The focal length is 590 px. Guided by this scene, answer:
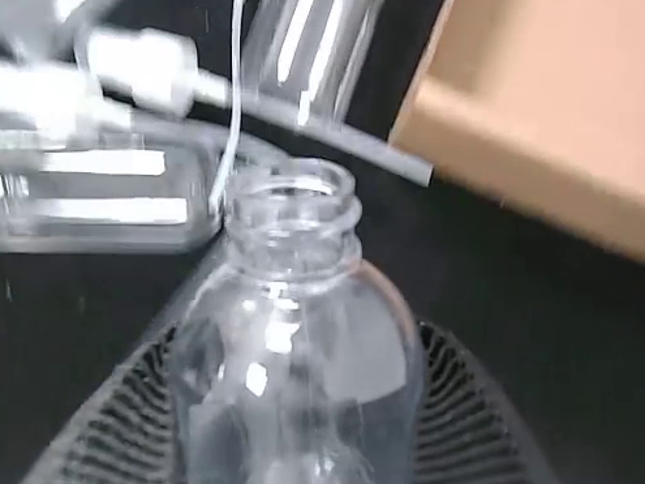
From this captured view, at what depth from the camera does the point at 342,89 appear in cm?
22.4

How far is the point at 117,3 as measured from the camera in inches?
9.14

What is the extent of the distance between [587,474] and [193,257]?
0.555ft

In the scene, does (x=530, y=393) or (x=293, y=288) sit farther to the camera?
(x=530, y=393)

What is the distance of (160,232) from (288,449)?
0.134 meters

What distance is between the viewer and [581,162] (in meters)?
0.189

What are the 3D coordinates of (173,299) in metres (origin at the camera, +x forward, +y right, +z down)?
(0.222, -0.056, 0.022)

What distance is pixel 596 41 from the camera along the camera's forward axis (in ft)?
0.802

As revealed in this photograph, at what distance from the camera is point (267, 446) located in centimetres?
10.1

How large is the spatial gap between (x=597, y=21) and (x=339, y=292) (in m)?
0.204

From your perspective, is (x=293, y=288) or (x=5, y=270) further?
(x=5, y=270)

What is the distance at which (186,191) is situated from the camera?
0.706 feet

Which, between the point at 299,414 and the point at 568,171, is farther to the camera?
the point at 568,171

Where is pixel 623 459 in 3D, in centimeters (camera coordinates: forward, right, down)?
(22.5, 11.4, 8.2)

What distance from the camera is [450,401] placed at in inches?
4.09

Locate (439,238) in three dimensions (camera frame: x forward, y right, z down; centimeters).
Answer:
(23.1, 4.6, -0.1)

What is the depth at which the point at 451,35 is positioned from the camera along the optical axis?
240 millimetres

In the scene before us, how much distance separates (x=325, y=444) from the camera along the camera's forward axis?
10.1 cm

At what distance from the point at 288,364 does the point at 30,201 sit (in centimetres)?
15.1

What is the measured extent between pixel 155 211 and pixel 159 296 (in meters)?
0.033

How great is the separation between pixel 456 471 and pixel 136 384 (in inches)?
2.22
